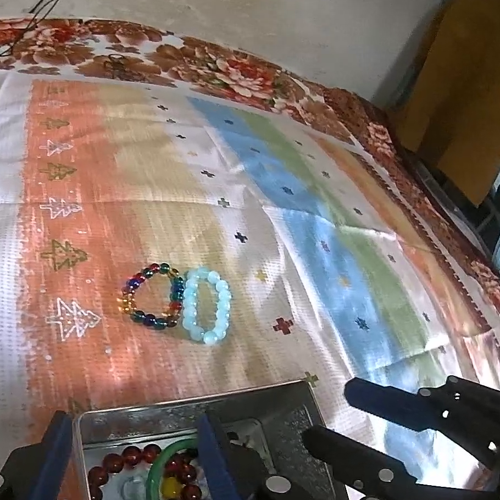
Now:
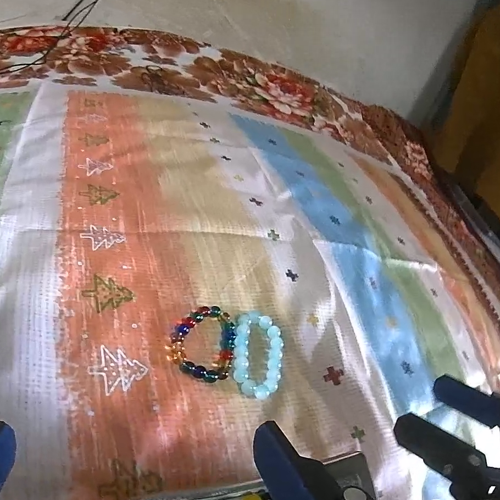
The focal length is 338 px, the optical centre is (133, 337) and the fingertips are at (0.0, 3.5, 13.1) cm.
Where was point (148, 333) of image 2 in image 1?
[101, 287]
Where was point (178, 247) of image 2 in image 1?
[130, 214]
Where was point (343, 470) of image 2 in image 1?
[294, 409]
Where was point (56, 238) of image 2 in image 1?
[18, 209]
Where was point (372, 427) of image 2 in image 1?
[325, 373]
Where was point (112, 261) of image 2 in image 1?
[69, 227]
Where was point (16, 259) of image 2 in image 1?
out of view
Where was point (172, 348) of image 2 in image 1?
[123, 300]
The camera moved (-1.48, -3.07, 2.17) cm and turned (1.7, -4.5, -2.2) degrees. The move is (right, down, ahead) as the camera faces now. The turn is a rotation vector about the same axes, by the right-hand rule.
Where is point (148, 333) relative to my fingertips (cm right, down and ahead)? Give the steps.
Same point in image 1: (101, 287)
Lens distortion: small
With the camera's turn undone = (101, 287) rotated by (-1.7, 4.5, 2.2) degrees = (129, 297)
Shift in y = 297 - 333 = -36 px
Pixels from centre = 297 - 337 = -40 px
Depth = (focal length · move down - pixels from centre · move ahead) / shift = (338 · (-3.07) - (-40) · 2.17) / (-36) = (-1037.66 - (-86.8)) / (-36) = -950.86 / (-36) = 26.4 cm
Right of the camera = (x - centre x) · depth / focal length = (148 - 133) · 26.4 / 338 = 1.2 cm
Down from the camera = (y - centre y) · depth / focal length = (333 - 337) · 26.4 / 338 = -0.3 cm
From the fingertips = (right, down, depth) - fingertips = (1.2, -0.3, 26.4) - (0.0, 3.5, 13.1) = (1.2, -3.8, 13.3) cm
Between the fingers? no
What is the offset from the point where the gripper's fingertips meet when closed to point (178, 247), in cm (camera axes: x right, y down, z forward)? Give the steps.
Same point in image 1: (130, 214)
Lens distortion: too large to triangulate
Depth by eye ≈ 31.3 cm
Right of the camera ≈ 4.2 cm
Down from the camera ≈ -8.6 cm
From the fingertips = (right, down, depth) - fingertips = (4.2, -8.6, 31.3) - (0.0, 3.5, 13.1) = (4.2, -12.1, 18.2) cm
Between the fingers? no
